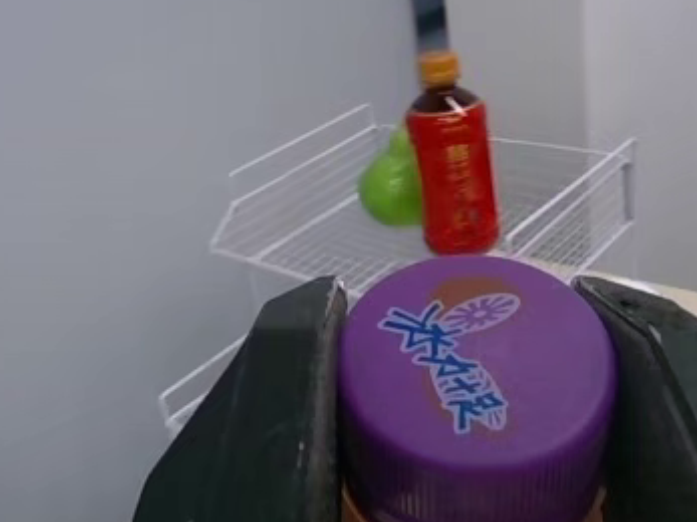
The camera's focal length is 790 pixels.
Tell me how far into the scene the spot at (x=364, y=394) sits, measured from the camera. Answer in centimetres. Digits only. 8.0
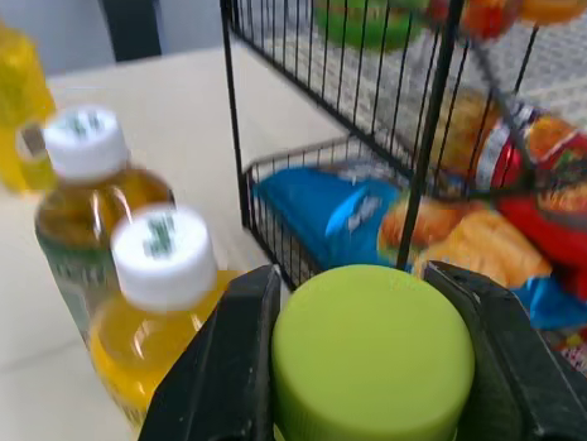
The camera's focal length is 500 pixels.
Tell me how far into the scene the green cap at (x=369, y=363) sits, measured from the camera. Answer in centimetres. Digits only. 7.0
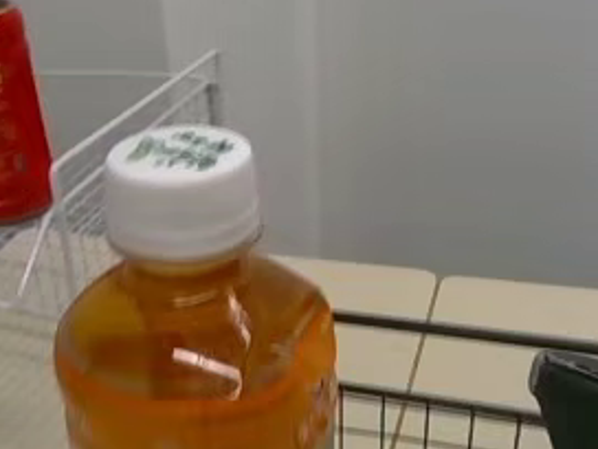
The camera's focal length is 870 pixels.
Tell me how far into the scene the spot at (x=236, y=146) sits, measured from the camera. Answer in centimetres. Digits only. 16.8
